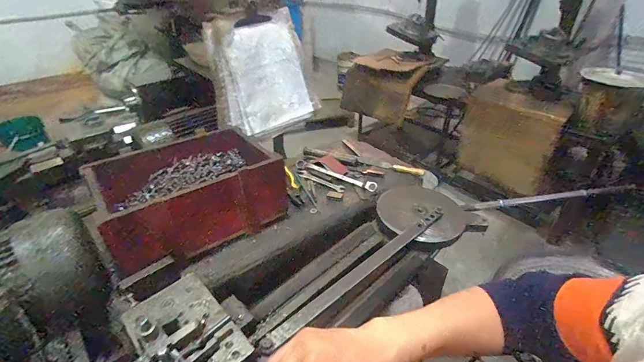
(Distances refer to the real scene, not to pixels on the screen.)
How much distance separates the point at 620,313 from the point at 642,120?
524mm

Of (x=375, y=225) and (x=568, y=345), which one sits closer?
(x=568, y=345)

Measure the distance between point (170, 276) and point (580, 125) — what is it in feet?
2.957

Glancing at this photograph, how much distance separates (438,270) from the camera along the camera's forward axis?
731mm

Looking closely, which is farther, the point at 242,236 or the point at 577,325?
the point at 242,236

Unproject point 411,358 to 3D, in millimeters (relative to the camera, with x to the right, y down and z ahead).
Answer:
(86, 172, 312)

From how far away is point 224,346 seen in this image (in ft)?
1.399

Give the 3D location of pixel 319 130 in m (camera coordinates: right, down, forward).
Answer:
(-0.007, -0.178, 1.141)

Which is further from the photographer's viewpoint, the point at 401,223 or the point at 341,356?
the point at 401,223

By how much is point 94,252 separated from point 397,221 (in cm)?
59.4

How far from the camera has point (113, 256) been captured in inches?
23.42

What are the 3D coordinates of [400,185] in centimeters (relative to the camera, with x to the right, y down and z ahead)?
(20.8, 1.1, 85.9)

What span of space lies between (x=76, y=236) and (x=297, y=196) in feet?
1.501

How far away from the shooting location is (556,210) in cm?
75.1

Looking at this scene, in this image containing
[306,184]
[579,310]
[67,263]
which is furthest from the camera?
[306,184]

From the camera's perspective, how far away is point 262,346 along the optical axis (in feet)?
1.552

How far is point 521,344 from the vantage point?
0.334m

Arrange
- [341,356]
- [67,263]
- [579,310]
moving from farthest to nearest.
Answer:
[67,263]
[579,310]
[341,356]

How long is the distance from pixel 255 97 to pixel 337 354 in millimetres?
780

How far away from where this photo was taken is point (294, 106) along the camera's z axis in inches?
39.51

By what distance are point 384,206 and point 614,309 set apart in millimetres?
503

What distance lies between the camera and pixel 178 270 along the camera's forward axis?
0.613 metres

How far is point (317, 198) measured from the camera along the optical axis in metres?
0.839
